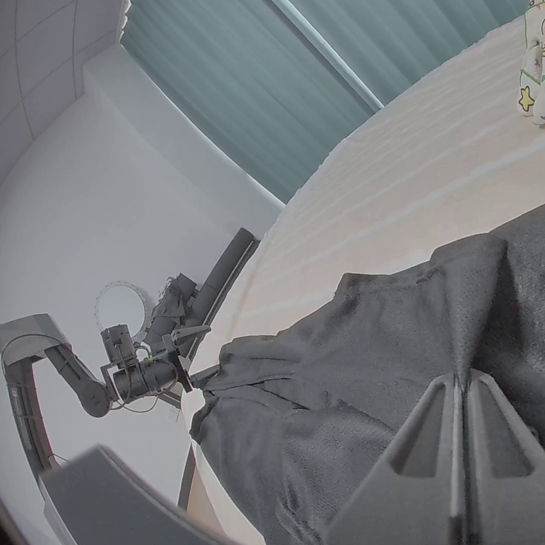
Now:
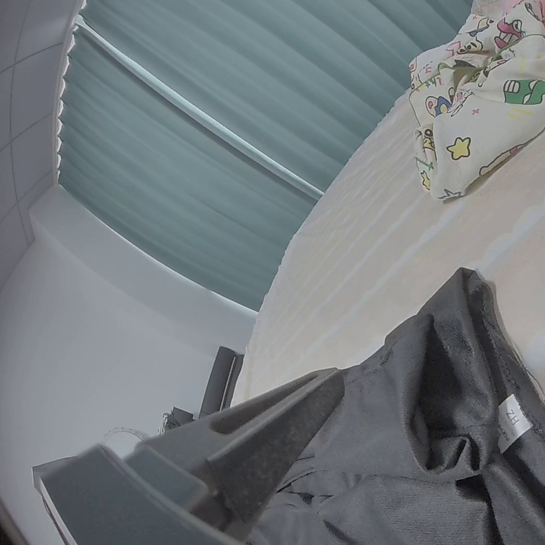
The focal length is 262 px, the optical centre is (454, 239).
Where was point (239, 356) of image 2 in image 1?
[257, 241]
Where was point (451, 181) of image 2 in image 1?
out of view
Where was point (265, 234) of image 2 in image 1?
[315, 132]
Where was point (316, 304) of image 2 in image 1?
[351, 204]
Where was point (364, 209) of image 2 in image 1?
[432, 122]
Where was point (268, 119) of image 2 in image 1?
[350, 18]
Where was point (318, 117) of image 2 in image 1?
[402, 29]
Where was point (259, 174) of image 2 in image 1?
[326, 71]
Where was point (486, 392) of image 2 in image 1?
out of view
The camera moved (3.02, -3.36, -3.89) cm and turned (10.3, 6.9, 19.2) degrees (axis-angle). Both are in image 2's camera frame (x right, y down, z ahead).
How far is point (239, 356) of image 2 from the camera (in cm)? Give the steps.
Same point in image 1: (257, 241)
Lens distortion: too large to triangulate
Depth by eye ≈ 179.5 cm
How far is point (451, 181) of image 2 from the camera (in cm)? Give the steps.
Same point in image 1: out of view, so can't triangulate
Depth by eye ≈ 23.0 cm
